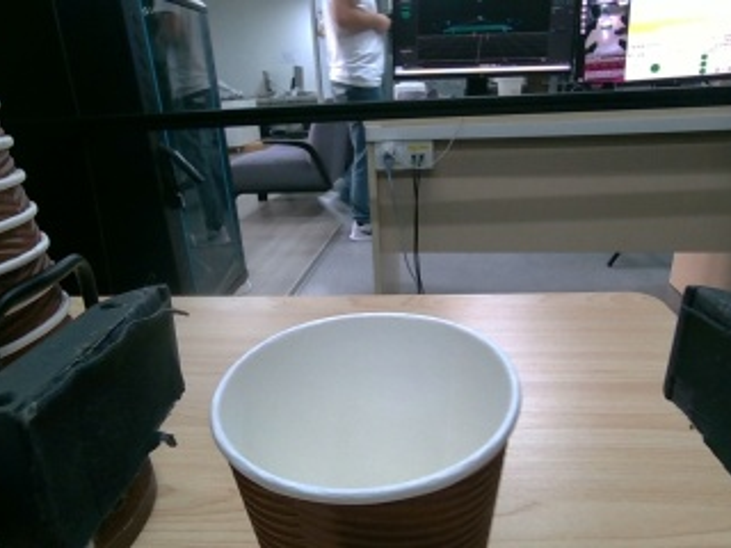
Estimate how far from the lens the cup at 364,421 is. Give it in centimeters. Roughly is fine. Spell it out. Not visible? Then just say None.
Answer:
nineteen centimetres
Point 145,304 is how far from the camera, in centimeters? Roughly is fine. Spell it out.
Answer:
eight centimetres
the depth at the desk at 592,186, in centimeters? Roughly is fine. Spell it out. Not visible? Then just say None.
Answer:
one hundred forty-two centimetres
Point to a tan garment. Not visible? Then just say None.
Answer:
None
